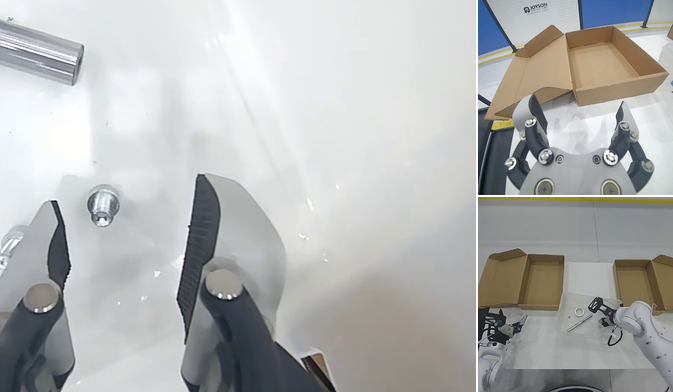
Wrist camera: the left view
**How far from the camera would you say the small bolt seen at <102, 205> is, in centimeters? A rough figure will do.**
14cm

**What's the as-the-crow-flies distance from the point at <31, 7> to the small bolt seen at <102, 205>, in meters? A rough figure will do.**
0.08m

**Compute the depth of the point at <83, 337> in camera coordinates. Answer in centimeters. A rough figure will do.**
16cm

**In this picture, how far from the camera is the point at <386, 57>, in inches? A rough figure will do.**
6in

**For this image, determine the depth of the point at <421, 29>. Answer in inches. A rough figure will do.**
6in

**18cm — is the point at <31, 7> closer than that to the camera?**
yes

